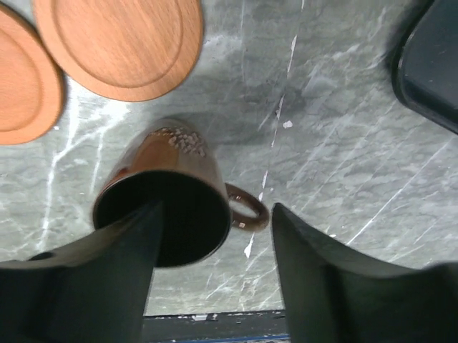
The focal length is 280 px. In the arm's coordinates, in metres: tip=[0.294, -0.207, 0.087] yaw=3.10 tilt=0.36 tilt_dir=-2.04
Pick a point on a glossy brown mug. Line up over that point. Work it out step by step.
Glossy brown mug: pixel (172, 153)
Going straight down, the gripper lands at: (216, 206)
Gap right in the image ≈ -0.021 m
Gap up in the image ≈ 0.031 m
Image right, in the arm's axes = (cos(yaw), sin(yaw)) = (cos(3.10), sin(3.10)) = (-0.999, 0.042)
Image up, in the arm's axes = (-sin(yaw), cos(yaw)) = (-0.042, -0.999)
Move = gap right × image right + gap up × image up = -0.021 × (-0.999, 0.042) + 0.031 × (-0.042, -0.999) = (0.020, -0.032) m
New position = tip + move = (0.294, -0.207) + (0.020, -0.032) = (0.314, -0.239) m
Distance to move = √(0.020² + (-0.032)²) = 0.038 m
Lined up already (within 0.02 m)? 0.038 ≥ 0.02, so no
